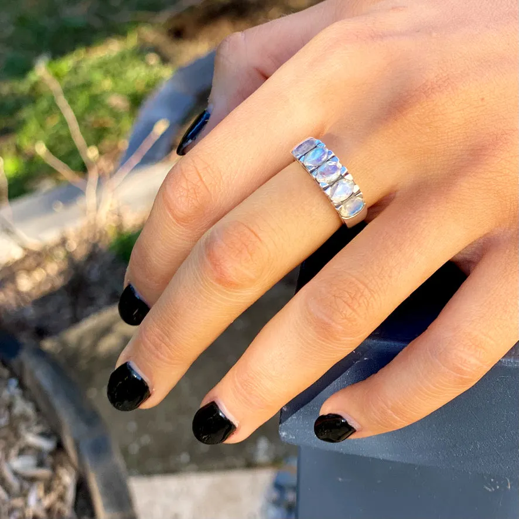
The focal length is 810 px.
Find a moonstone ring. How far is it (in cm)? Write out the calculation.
Pixel: (333, 179)
Edges: (303, 140), (362, 220)
Span in the image = sqrt((362 - 303)^2 + (220 - 140)^2) = 99 px
Real span ≈ 1.9 cm
Depth = focal length * real span / span in the image = 810 * 1.9 / 99 = 15.5 cm
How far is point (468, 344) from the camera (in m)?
0.144
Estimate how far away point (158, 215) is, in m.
0.167
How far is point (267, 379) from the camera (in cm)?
15.3
